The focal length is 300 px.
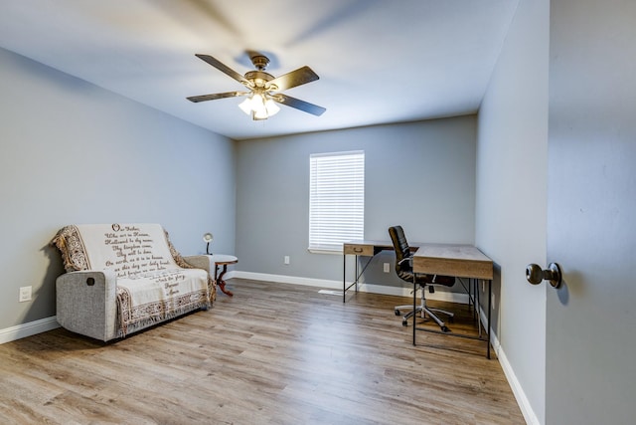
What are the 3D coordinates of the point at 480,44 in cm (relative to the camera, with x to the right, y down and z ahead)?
(124, -128, 227)

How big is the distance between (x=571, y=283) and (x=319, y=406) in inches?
59.5

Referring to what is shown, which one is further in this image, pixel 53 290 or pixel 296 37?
pixel 53 290

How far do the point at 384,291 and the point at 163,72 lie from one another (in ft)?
11.9

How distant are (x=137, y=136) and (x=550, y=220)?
3969 millimetres

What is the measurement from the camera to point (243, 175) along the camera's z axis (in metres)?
5.15

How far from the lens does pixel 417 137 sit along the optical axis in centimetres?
403

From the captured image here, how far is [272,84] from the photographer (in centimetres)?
234

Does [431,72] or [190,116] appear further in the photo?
[190,116]

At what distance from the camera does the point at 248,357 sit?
2.26 m

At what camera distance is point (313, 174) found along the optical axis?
15.3ft

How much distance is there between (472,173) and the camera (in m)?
3.76

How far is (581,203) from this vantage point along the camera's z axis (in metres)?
0.60

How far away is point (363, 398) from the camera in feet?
5.81

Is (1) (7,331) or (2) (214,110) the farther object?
(2) (214,110)

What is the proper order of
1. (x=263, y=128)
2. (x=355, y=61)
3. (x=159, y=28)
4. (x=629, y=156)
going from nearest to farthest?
(x=629, y=156) → (x=159, y=28) → (x=355, y=61) → (x=263, y=128)

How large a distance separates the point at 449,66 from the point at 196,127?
340cm

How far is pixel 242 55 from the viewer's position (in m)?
2.46

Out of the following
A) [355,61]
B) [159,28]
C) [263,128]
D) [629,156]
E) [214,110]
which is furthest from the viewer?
[263,128]

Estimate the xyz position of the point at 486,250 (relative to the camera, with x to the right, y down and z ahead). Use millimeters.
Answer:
(1622, 364, 2875)

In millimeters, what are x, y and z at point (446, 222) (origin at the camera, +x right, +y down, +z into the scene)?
(1676, 129, 3889)

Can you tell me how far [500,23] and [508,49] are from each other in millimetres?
181

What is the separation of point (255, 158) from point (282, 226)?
1249 mm
